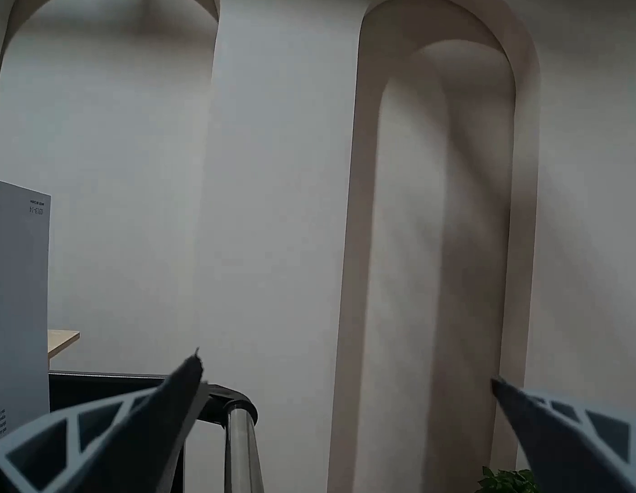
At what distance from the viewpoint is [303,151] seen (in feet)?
5.119

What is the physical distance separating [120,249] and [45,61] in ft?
2.481

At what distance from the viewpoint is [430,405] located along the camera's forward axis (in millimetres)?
1840

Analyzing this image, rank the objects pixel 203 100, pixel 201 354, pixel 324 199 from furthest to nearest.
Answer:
pixel 203 100 > pixel 324 199 > pixel 201 354

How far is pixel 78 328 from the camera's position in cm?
156.7

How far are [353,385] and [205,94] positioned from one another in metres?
1.283

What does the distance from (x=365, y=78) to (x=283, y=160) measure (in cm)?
57.9

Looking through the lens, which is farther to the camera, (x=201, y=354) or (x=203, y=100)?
(x=203, y=100)

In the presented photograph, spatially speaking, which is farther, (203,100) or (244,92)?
(203,100)

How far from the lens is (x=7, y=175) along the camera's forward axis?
5.030ft

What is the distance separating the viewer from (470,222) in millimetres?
1899

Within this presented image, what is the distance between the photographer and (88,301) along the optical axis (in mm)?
1578

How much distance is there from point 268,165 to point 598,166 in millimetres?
1467

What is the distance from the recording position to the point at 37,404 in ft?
1.088

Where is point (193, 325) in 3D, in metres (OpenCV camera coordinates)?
(-0.421, 0.260, 1.474)

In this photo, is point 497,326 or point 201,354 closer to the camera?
point 201,354

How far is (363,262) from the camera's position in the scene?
179.2 centimetres

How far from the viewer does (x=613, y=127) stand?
186.6cm

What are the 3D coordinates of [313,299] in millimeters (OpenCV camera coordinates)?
(-20, 187, 1557)

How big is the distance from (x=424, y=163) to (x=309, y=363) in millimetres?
965

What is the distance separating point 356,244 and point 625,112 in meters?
1.456

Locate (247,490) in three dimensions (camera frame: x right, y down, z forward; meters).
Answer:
(-0.046, 0.154, 0.268)

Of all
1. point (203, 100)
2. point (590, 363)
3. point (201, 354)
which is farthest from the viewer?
point (590, 363)
